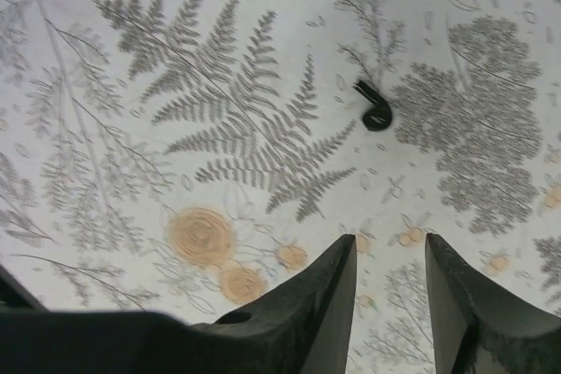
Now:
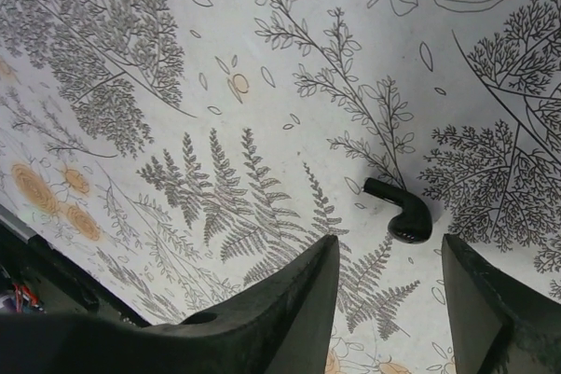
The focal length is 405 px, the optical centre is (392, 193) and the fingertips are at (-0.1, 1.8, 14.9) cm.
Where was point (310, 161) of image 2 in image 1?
[315, 55]
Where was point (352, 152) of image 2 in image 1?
[352, 59]
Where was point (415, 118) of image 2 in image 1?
[406, 52]
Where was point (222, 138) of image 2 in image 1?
[241, 10]
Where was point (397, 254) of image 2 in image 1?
[348, 143]
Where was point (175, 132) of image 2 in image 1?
out of view
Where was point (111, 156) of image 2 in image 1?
out of view
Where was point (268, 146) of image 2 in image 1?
[284, 32]
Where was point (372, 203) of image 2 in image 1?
[348, 99]
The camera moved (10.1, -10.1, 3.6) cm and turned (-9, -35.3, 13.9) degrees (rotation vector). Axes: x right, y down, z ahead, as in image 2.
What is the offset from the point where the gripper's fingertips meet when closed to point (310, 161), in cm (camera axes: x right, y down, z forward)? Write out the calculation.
Match in image 1: (315, 55)
Lens distortion: small
With the camera's turn undone = (315, 55) rotated by (9, 35.3, -13.9) degrees = (532, -39)
Shift in x = 532 - 310 = 222 px
Pixels from centre = 532 - 392 = 140 px
Depth = (focal length · move right - pixels from centre · move ahead) / shift = (405 · 10.1 - 140 · 3.6) / 222 = (4090.5 - 504) / 222 = 3586.5 / 222 = 16.2 cm
Right of the camera = (x - centre x) · depth / focal length = (310 - 392) · 16.2 / 405 = -3.3 cm
Down from the camera = (y - centre y) · depth / focal length = (161 - 193) · 16.2 / 405 = -1.3 cm
From the fingertips = (right, down, depth) - fingertips = (-3.3, -1.3, 16.2) - (-0.1, 1.8, 14.9) = (-3.2, -3.1, 1.3) cm
Between the fingers? no
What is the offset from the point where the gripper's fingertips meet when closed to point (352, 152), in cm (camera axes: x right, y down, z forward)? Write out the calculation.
Match in image 1: (352, 59)
Lens distortion: small
With the camera's turn undone = (352, 59) rotated by (9, 35.3, -13.9) degrees = (577, -57)
Shift in x = 577 - 352 = 225 px
Pixels from centre = 577 - 392 = 185 px
Depth = (focal length · move right - pixels from centre · move ahead) / shift = (405 · 10.1 - 185 · 3.6) / 225 = (4090.5 - 666) / 225 = 3424.5 / 225 = 15.2 cm
Right of the camera = (x - centre x) · depth / focal length = (352 - 392) · 15.2 / 405 = -1.5 cm
Down from the camera = (y - centre y) · depth / focal length = (152 - 193) · 15.2 / 405 = -1.5 cm
From the fingertips = (right, down, depth) - fingertips = (-1.5, -1.5, 15.2) - (-0.1, 1.8, 14.9) = (-1.4, -3.3, 0.3) cm
Between the fingers? no
